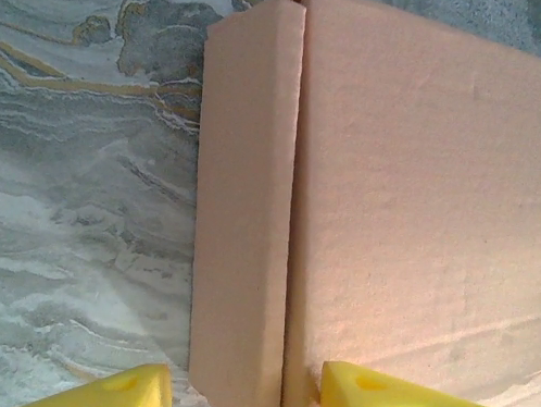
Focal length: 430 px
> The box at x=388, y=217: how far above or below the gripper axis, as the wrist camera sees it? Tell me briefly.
A correction of 30 millimeters up.
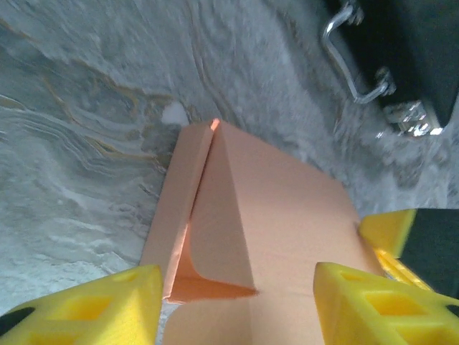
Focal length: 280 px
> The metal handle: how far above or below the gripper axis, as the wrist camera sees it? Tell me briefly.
A correction of 94 millimeters up.
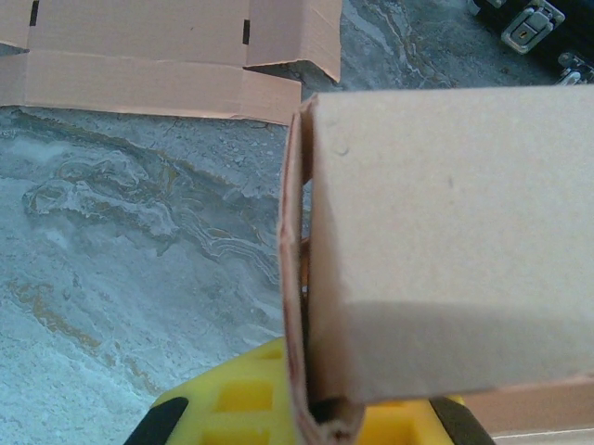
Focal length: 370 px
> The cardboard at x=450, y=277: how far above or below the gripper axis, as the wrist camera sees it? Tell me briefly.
A correction of 44 millimeters up.
